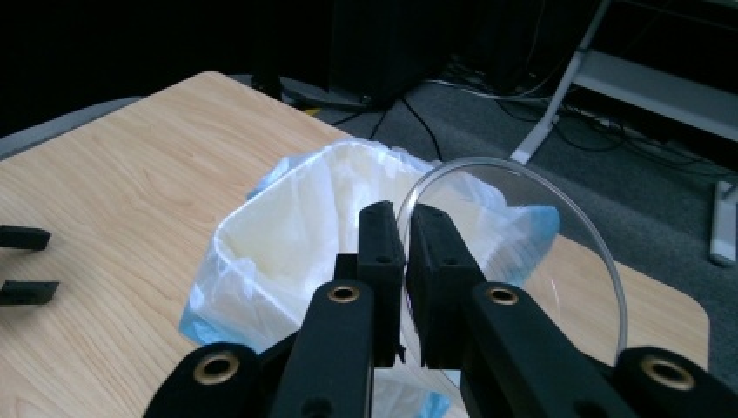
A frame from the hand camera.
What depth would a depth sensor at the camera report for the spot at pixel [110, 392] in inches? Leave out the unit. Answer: 12.2
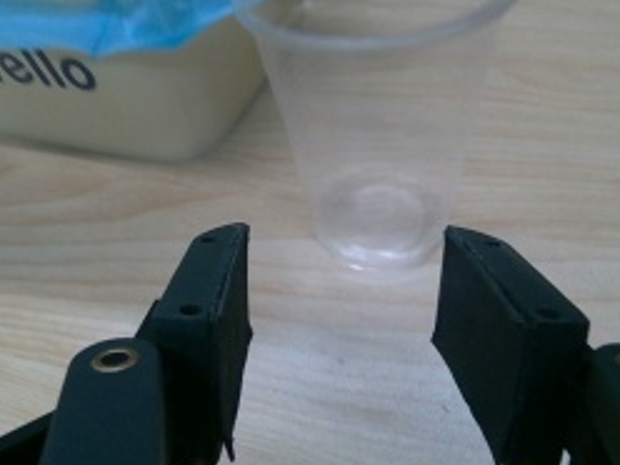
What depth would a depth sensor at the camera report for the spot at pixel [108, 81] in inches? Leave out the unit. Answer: 8.0
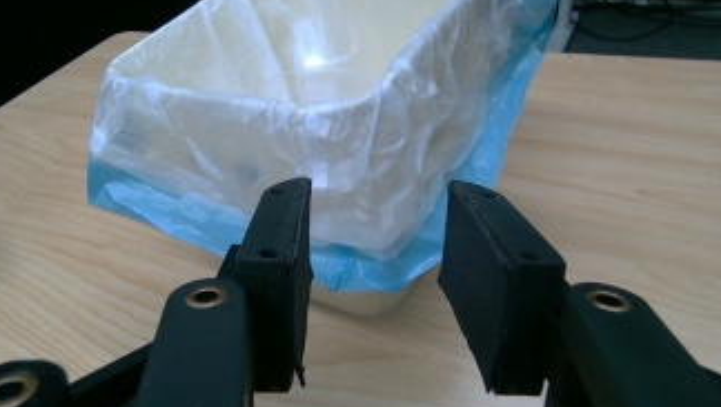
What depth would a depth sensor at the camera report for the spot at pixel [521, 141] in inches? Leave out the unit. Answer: 14.4
